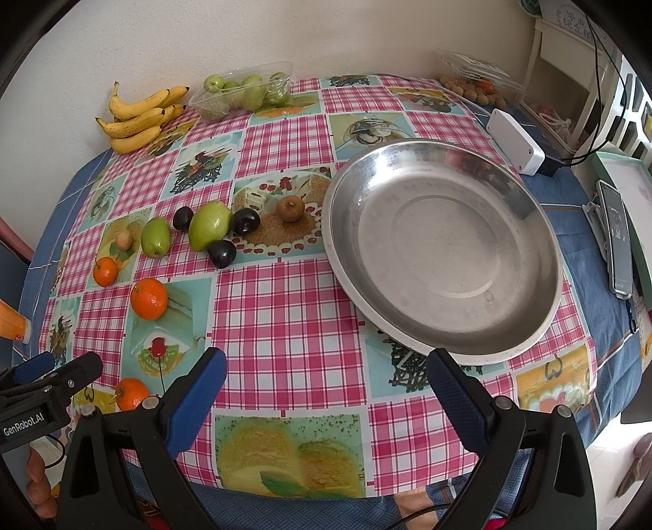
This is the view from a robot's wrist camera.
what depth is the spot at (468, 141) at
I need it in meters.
0.272 m.
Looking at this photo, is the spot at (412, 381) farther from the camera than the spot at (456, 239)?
No.
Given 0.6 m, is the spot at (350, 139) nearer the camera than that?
Yes.
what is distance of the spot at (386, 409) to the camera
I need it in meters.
Around 0.155 m.
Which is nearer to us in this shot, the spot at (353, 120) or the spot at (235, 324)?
The spot at (235, 324) is the nearer one.
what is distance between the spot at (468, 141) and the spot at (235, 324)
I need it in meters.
Estimated: 0.370 m.
